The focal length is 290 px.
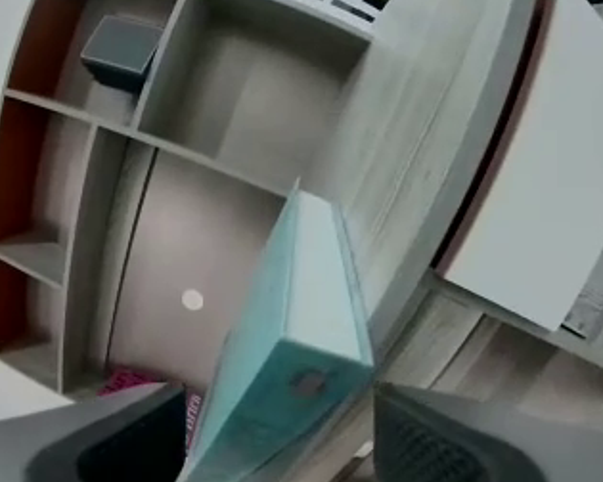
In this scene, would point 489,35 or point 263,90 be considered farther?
point 263,90

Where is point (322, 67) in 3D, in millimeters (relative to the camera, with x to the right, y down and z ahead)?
(42, -313, 481)

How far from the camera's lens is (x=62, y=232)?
1.697ft

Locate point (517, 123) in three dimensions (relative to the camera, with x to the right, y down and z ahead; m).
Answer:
(0.108, -0.058, 0.122)

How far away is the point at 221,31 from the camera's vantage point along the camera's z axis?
1.455ft

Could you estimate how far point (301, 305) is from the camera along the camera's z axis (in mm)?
110

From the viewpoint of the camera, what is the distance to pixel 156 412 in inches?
2.53

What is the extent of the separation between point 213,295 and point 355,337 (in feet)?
1.75

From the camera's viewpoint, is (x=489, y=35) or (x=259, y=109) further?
(x=259, y=109)

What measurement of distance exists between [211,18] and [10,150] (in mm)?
448

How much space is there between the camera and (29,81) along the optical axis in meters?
0.35

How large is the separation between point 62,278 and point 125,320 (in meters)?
0.20

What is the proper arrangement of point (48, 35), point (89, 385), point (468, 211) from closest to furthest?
point (468, 211) → point (48, 35) → point (89, 385)

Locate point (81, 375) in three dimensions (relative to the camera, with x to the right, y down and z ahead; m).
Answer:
(-0.542, 0.339, 0.561)

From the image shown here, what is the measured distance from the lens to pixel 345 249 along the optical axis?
163mm

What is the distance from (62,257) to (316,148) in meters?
0.56

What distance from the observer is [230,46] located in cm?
45.4

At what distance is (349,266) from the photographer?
0.488ft

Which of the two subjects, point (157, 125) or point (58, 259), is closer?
point (157, 125)

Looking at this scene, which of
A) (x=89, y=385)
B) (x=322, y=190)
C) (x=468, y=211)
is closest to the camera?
(x=468, y=211)

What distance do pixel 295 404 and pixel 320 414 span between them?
0.041 feet

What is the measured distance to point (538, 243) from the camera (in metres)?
0.15

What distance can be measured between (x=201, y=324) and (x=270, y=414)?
546 mm
